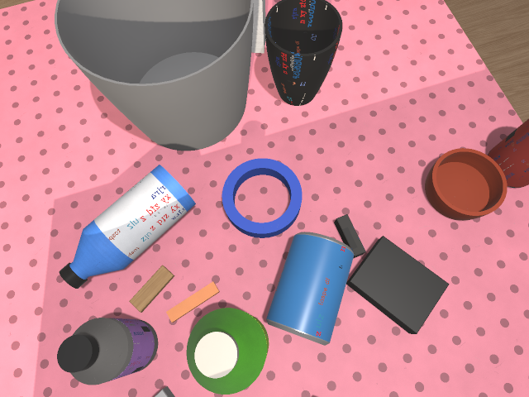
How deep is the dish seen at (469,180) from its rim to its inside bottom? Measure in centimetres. 3
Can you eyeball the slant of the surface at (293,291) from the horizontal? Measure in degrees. 29
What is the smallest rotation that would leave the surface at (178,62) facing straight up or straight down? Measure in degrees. 0
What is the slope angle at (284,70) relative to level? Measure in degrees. 85
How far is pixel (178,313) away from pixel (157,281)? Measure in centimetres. 5
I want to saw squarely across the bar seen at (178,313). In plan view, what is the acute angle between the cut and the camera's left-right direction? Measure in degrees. 61
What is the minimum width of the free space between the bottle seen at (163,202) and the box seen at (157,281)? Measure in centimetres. 3
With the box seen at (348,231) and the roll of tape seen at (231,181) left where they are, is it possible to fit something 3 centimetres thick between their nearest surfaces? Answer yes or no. yes
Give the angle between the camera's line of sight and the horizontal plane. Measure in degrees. 71
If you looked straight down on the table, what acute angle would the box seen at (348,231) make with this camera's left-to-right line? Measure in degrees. 68
